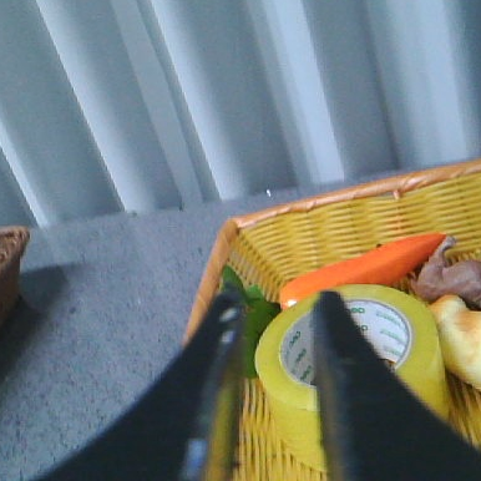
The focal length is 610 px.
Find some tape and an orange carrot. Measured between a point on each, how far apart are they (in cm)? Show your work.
Tape: pixel (398, 324), depth ≈ 37.5 cm
Orange carrot: pixel (386, 263), depth ≈ 45.7 cm
Gap across the image ≈ 2.6 cm
Depth gap = 45.7 − 37.5 = 8.2 cm
Distance = √(gap across the image² + depth gap²) = √(2.6² + 8.2²) = 8.6 cm
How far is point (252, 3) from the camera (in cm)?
66.5
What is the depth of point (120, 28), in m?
0.70
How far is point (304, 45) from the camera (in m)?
0.64
